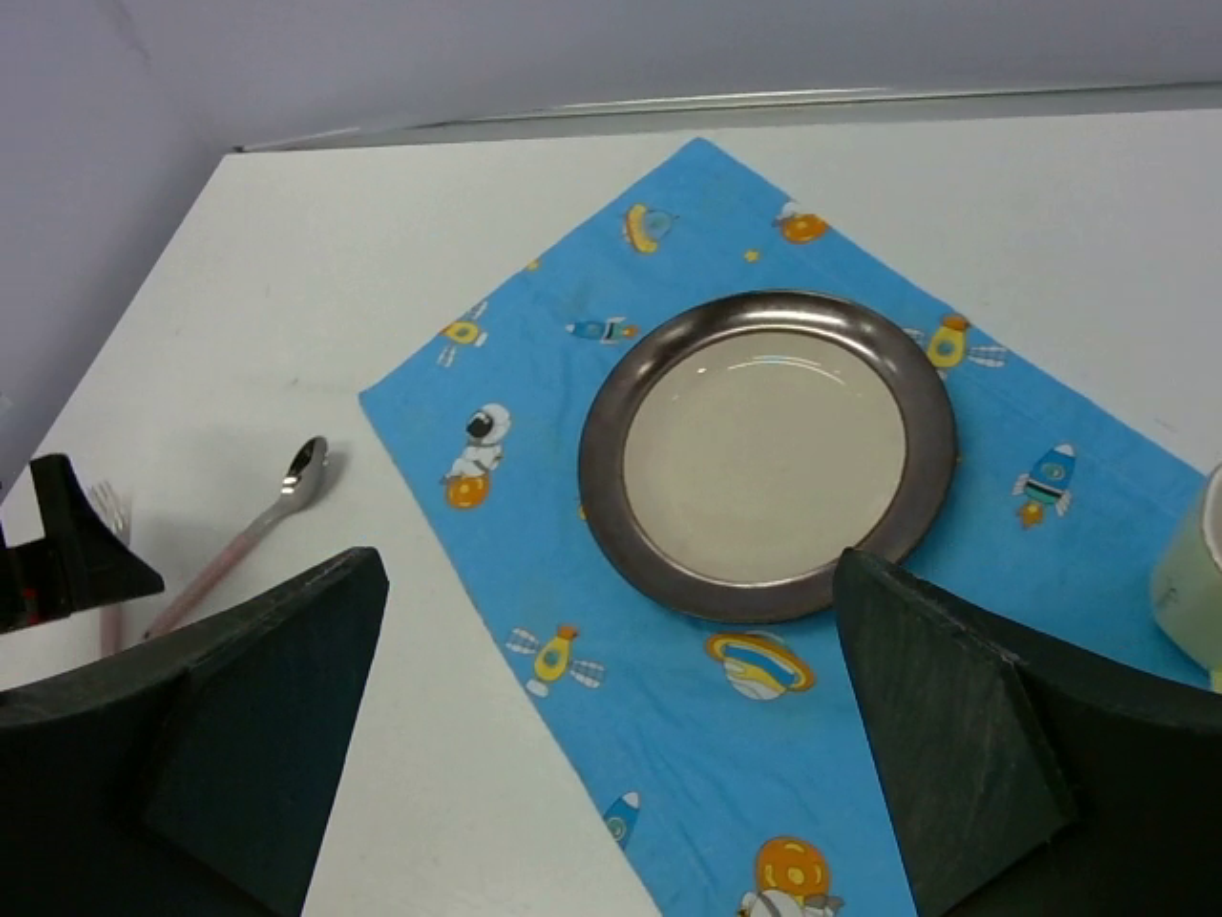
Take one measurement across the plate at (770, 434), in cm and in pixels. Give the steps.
Real size ≈ 22.1 cm
Edges: (605, 555), (922, 352)
Apparent size = √((922 − 605)² + (555 − 352)²) = 376 px
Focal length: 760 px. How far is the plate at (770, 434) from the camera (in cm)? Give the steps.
Distance from the camera = focal length × real size / apparent size = 760 × 22.1 / 376 = 44.7 cm
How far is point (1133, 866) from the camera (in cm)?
6.4
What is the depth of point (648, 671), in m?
0.43
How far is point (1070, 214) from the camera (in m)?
0.48
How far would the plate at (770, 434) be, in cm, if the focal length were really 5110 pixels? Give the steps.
Distance from the camera = focal length × real size / apparent size = 5110 × 22.1 / 376 = 300.3 cm
